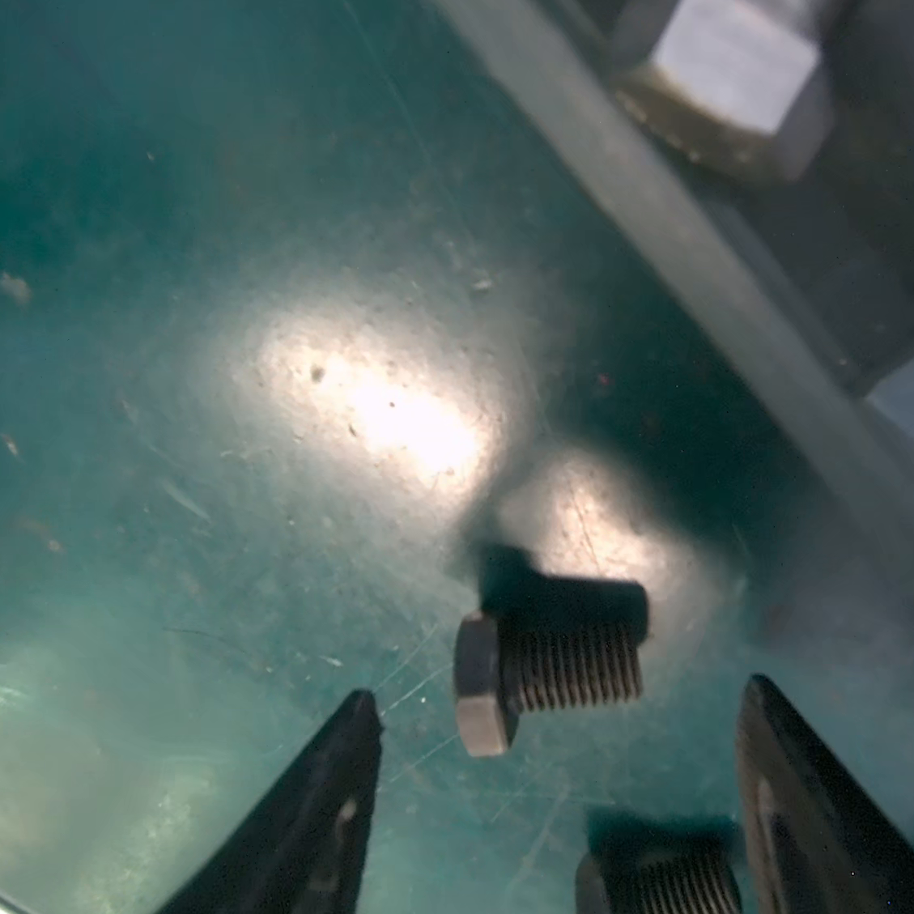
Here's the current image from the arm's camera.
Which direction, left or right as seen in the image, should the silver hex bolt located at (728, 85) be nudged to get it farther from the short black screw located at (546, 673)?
right
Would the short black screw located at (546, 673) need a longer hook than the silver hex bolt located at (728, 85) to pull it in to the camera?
yes
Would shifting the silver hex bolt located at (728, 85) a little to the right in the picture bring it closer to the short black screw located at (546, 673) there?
no
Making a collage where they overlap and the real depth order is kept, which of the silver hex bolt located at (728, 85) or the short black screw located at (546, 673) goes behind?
the short black screw
